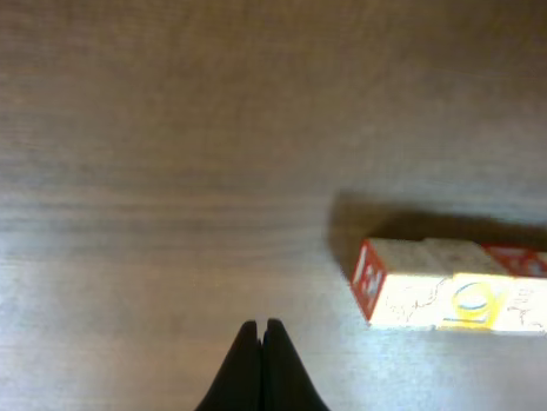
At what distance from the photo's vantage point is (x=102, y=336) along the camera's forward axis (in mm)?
192

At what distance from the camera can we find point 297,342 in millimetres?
209

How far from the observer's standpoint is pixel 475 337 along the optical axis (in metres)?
0.224

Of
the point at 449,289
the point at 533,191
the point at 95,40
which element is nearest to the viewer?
the point at 95,40

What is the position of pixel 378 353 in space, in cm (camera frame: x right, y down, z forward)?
(6.0, 8.5, 22.0)

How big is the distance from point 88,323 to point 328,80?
0.531 feet

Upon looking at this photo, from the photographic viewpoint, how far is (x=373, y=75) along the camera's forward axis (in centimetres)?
15.6

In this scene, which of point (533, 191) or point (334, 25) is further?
point (533, 191)

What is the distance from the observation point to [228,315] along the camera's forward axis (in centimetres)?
19.6

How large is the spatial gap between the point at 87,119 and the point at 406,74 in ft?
0.427

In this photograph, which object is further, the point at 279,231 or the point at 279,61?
the point at 279,231

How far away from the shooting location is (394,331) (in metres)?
0.215

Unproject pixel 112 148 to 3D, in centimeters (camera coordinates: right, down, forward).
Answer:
(-6.6, -2.3, 15.5)

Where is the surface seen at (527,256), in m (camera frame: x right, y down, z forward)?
(0.127, 0.025, 0.192)

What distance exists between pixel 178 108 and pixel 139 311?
10.3 centimetres

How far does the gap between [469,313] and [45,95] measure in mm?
200

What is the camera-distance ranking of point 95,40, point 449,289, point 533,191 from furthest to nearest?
point 533,191 → point 449,289 → point 95,40

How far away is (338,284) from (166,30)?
140 millimetres

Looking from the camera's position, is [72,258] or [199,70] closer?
[199,70]

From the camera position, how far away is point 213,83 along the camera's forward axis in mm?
150

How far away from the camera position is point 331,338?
21.1 cm

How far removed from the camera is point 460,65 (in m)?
0.159

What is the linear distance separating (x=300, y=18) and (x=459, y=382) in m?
0.230
